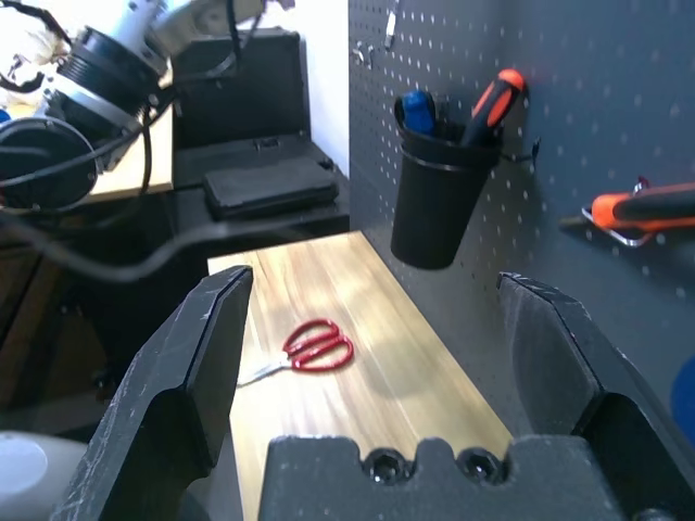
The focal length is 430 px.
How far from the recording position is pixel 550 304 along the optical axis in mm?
101

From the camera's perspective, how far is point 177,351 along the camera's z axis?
87 millimetres

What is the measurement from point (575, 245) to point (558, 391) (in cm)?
28.4

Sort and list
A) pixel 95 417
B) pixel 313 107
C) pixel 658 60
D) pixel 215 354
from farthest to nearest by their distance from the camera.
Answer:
pixel 313 107 → pixel 95 417 → pixel 658 60 → pixel 215 354

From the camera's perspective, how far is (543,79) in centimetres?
33.4

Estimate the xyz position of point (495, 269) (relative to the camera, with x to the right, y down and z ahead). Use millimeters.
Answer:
(160, 7, 443)

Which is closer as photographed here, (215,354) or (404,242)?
(215,354)

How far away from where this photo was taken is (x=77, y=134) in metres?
0.286

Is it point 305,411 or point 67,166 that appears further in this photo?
point 305,411

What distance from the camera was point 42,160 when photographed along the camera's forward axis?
27.8cm

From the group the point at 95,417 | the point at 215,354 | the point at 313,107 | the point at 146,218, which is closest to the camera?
the point at 215,354

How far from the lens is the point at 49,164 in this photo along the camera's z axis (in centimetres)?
28.0

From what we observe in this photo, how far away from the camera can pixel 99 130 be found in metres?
0.300

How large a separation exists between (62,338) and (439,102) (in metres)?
1.495

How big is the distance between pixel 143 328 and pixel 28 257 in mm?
1147

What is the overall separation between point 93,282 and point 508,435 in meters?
0.890

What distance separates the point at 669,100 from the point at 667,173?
4.2cm

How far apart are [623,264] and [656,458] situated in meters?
0.274

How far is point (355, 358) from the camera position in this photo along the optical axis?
56.8 cm

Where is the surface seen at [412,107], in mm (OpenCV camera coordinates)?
(56, -121, 333)

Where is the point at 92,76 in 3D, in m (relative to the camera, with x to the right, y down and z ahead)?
(-0.169, -0.128, 0.293)

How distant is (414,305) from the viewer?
0.660 meters

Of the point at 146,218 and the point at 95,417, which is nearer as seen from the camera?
the point at 146,218
